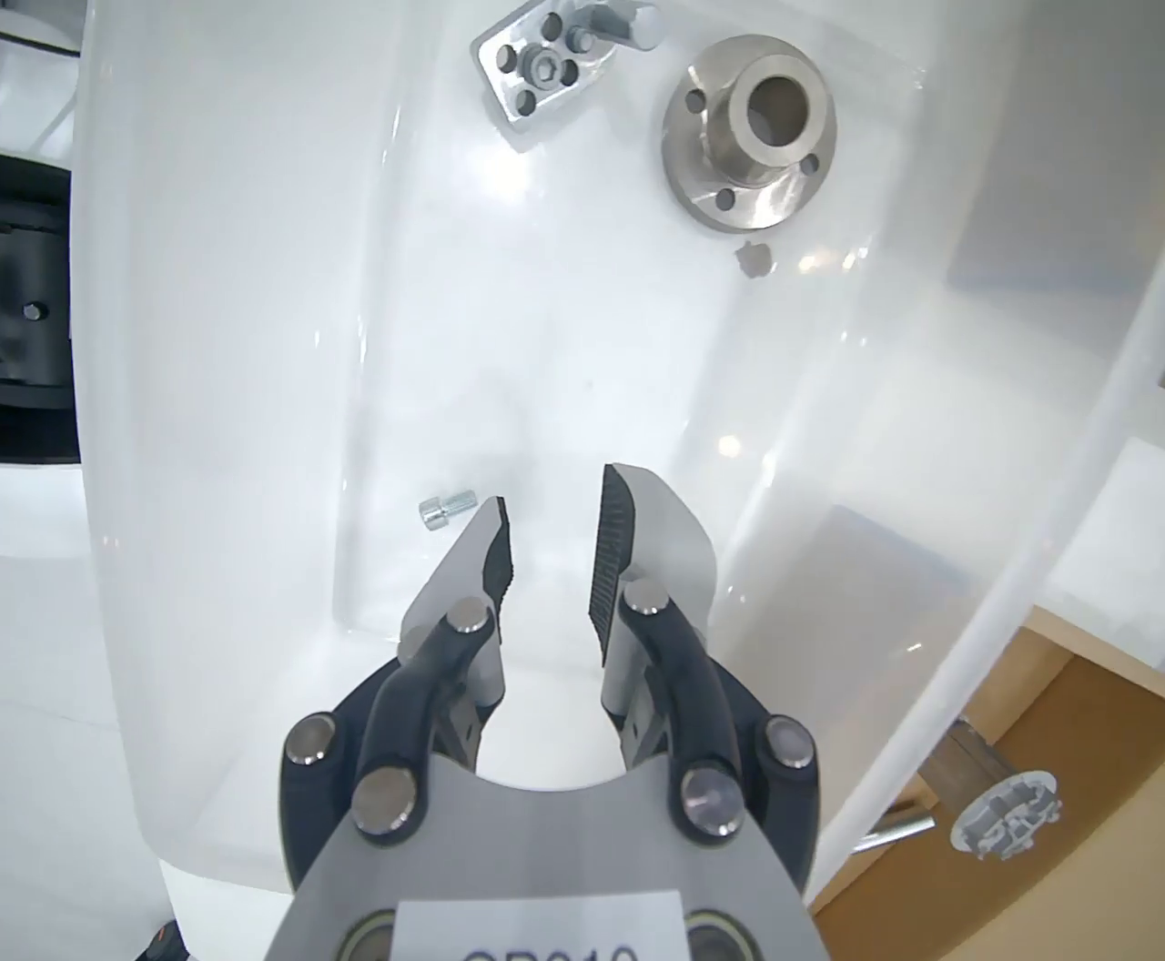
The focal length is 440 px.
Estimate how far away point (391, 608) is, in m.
0.198
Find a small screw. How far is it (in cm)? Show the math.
Pixel: (448, 509)
Edge pixels: (422, 518), (476, 497)
Size in the image = √((476 − 422)² + (518 − 497)²) = 58 px
True size ≈ 2.5 cm
Depth = focal length × true size / size in the image = 440 × 2.5 / 58 = 19.0 cm
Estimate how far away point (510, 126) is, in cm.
13.7
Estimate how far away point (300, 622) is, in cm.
19.1
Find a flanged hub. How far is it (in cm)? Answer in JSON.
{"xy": [749, 154], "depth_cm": 12.3}
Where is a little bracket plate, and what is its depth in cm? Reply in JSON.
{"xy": [539, 67], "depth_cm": 12.2}
